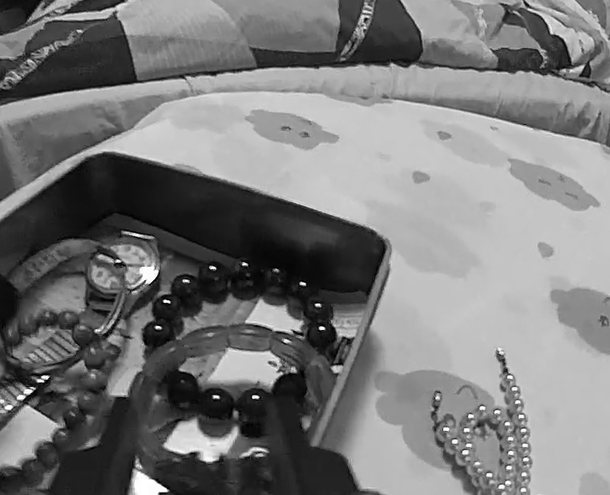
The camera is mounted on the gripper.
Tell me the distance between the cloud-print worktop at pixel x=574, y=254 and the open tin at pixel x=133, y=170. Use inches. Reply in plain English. It comes to 9.9 in.
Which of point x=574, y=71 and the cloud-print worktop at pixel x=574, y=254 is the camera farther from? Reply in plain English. Point x=574, y=71, by depth.
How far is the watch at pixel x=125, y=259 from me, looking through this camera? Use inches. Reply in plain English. 8.4 in or so.
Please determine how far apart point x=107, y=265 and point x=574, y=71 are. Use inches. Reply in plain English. The distance is about 48.7 in.
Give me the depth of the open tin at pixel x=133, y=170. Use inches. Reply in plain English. I'd estimate 8.8 in.
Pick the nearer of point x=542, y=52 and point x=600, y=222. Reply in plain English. Point x=600, y=222, by the look of it.
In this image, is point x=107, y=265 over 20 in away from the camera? No
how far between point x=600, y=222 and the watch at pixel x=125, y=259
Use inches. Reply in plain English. I'd say 11.6 in.
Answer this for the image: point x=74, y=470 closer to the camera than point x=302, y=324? Yes
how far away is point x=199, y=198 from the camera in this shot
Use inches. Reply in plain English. Looks like 8.6 in.
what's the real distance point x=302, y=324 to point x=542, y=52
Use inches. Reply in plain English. The distance is about 44.7 in.
